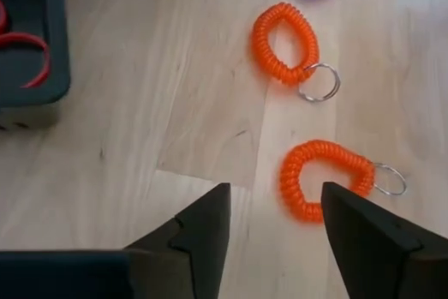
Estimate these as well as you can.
The in-plane displacement between the gripper axis and the orange coil near [280, 12] amounts to 0.9 cm to the right and 7.3 cm up.
Relative to where the jaws point in the wrist view, the adjoining black tray near [10, 106] is 4.1 cm up.
To be level with the orange coil near [280, 12], the gripper must still advance 9.4 cm.
I need to move sideways to line up with the adjoining black tray near [10, 106], and the move is 7.0 cm to the left.
